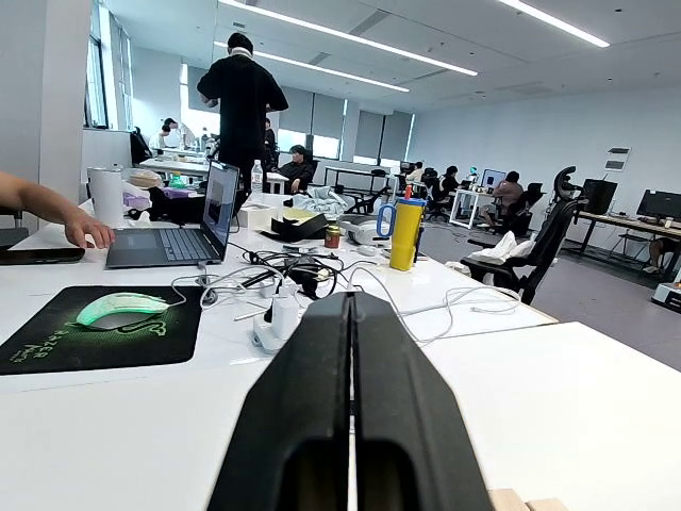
Q1. Camera distance of the spot at pixel (361, 473), in centimeters?
A1. 5.1 cm

Q2. Need depth of the spot at pixel (309, 295) from the camera. Answer in centimeters.
A2. 71.2 cm

Q3. Give an estimate of the distance between the spot at pixel (155, 342) and the spot at pixel (555, 475). Answer in centimeters.
A3. 54.5 cm

Q4. How much is the distance from the spot at pixel (361, 473) to the spot at pixel (409, 237), in centimeters?
A4. 91.1 cm

